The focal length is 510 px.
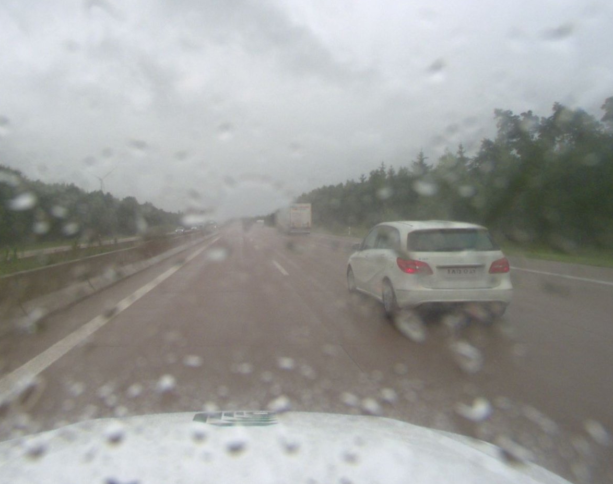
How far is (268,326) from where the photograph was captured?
7516mm

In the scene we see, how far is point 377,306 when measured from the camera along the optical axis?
8704mm

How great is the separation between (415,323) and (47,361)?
173 inches

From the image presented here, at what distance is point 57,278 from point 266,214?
51488 mm

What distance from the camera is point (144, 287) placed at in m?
11.8

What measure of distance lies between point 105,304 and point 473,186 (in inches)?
2064

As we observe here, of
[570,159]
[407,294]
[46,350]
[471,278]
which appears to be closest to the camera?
[46,350]

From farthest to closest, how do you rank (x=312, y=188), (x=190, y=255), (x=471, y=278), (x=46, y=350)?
(x=312, y=188), (x=190, y=255), (x=471, y=278), (x=46, y=350)

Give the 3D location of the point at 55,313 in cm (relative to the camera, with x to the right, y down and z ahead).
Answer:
(-432, 121, 813)

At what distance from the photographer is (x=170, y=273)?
15.0 m

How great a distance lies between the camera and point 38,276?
797cm

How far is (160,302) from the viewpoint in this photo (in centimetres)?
949

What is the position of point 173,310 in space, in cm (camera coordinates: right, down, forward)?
(-238, 118, 858)

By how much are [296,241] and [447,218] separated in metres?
52.4

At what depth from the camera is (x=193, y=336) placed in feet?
22.1

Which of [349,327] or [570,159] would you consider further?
[570,159]

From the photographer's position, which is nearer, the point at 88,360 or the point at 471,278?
the point at 88,360

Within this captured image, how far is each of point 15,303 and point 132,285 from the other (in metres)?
5.29

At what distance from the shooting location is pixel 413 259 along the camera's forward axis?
673cm

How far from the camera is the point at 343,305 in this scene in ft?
30.3

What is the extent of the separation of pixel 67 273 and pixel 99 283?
5.27 feet

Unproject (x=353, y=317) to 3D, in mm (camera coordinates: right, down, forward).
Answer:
(641, 1146, 8129)

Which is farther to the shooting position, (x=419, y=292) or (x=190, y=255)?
(x=190, y=255)
